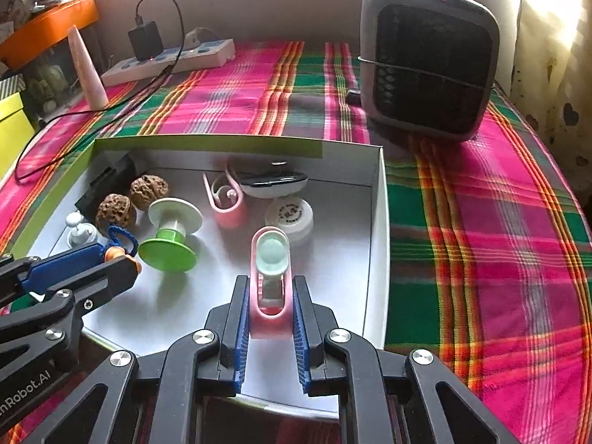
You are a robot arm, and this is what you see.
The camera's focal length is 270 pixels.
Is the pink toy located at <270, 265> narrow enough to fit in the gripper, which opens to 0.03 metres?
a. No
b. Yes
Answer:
b
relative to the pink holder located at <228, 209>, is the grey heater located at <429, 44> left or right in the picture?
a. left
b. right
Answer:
b
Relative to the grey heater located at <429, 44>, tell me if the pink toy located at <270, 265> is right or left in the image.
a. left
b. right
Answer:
a
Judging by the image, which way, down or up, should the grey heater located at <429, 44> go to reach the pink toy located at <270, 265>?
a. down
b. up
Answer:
a
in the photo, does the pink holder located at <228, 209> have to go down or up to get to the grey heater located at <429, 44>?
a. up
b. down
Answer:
a
